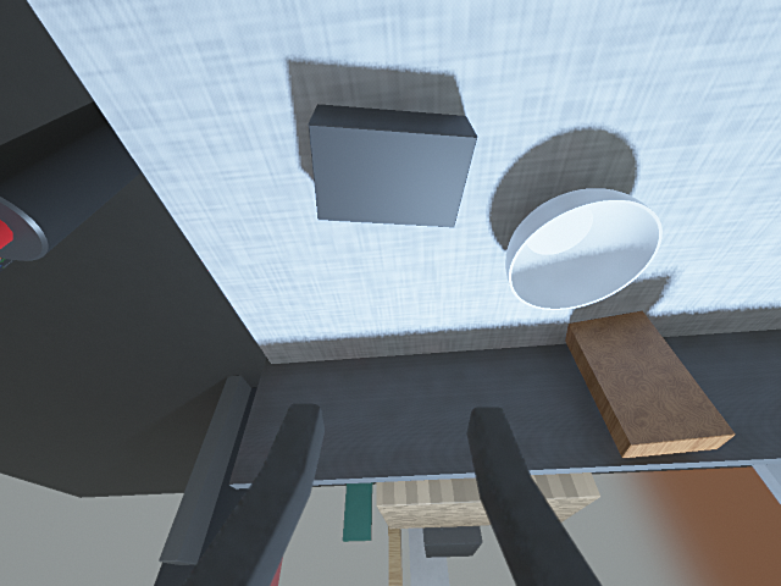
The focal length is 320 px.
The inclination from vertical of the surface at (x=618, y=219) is 41 degrees.
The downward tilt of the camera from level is 44 degrees.
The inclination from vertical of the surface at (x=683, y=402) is 0 degrees.
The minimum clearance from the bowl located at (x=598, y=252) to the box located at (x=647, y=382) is 0.110m.
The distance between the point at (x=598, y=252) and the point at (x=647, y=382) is 0.169m.
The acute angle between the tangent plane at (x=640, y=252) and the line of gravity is 8 degrees.
